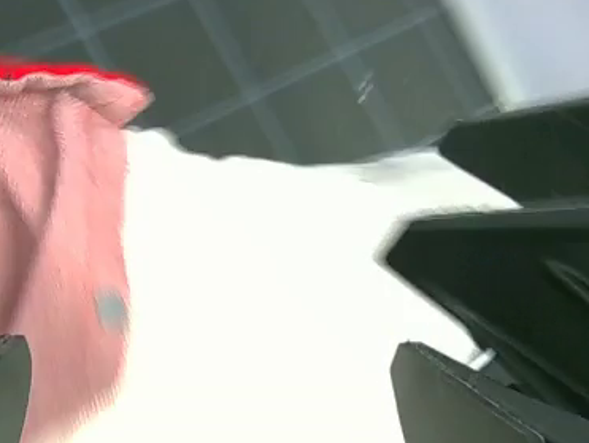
Operator: Camera-to-spot at pixel (461, 162) range (cm)?
Robot: 22.9 cm
Operator: Let me know the depth of the spot at pixel (481, 261). Report lengths in cm.
Robot: 14.8 cm
Operator: I'd like to know how much farther the spot at pixel (76, 10) is than the spot at pixel (423, 269) from where the camera is. Report lengths in cm.
Robot: 34.8 cm
Operator: How far is the spot at pixel (504, 288) from where the picture was taken (cm)?
Robot: 14.9 cm
Operator: Which is closer to where the photo was taken from, the spot at pixel (442, 397) or the spot at pixel (277, 157)?
Robot: the spot at pixel (442, 397)
